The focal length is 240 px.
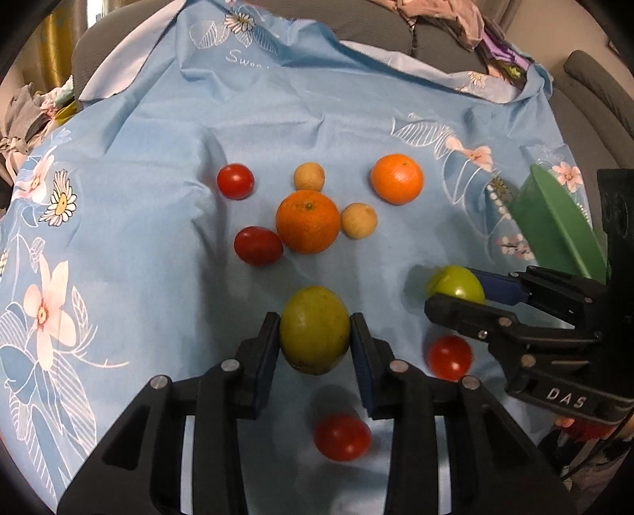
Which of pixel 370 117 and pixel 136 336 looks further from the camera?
pixel 370 117

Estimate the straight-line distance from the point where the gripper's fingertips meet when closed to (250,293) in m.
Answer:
0.041

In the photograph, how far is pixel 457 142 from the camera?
0.222 meters

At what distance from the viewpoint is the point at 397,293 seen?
5.97 inches

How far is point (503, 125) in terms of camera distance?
0.401 meters

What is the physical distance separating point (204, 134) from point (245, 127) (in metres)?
0.037

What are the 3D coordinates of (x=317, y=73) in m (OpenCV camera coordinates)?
(0.000, -0.299, 0.309)

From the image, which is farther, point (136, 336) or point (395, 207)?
point (395, 207)

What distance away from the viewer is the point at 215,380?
0.214 ft

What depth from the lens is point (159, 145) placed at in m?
0.143

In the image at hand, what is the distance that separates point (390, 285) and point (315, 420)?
0.314 feet

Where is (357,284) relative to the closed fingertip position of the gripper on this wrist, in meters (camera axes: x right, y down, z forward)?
(0.025, -0.019, 0.018)

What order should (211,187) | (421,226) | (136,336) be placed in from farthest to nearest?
(421,226)
(211,187)
(136,336)

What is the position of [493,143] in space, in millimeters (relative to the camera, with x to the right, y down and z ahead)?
(335, -221, 333)

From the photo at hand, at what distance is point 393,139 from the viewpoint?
0.703 ft

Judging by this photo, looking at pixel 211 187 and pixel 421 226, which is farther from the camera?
pixel 421 226

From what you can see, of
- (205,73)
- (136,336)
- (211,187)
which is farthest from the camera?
(205,73)

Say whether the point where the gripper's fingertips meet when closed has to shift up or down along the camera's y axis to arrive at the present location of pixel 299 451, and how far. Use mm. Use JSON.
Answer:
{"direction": "down", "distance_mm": 63}

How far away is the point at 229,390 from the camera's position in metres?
0.064

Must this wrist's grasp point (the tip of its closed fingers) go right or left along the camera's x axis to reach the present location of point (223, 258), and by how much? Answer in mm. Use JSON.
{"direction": "left", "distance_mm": 55}

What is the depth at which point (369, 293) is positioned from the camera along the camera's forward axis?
0.148 meters

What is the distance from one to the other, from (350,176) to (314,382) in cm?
15.7

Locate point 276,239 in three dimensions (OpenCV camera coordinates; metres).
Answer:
(-0.023, -0.011, 0.136)

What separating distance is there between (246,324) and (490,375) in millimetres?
169

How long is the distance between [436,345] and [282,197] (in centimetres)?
14.3

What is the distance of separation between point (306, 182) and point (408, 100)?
302mm

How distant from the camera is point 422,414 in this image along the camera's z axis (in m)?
0.052
